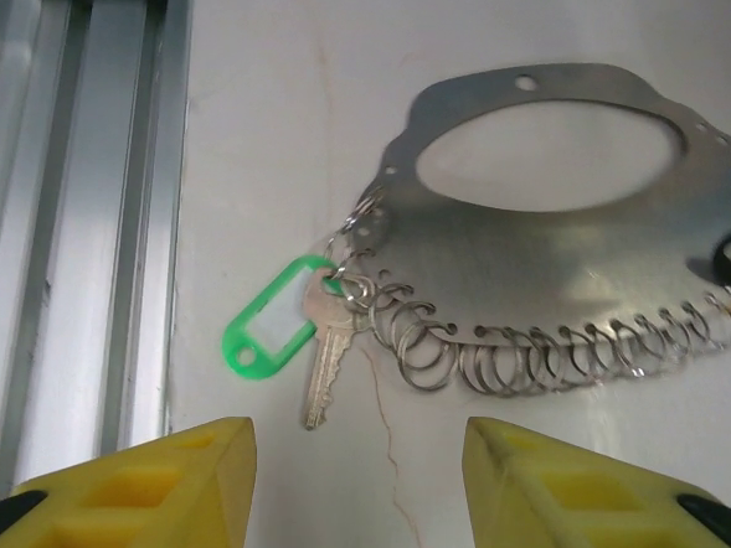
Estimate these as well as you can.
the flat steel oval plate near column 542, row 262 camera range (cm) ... 18.2
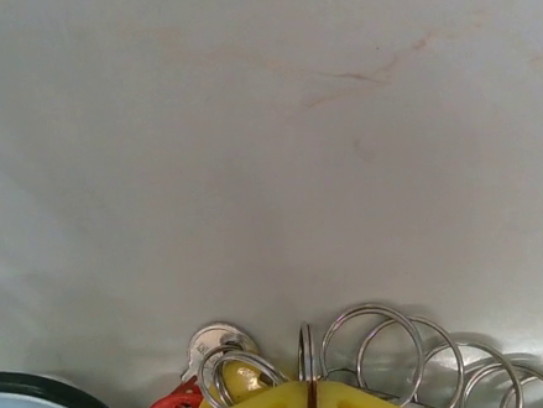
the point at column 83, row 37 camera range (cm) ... 10.8
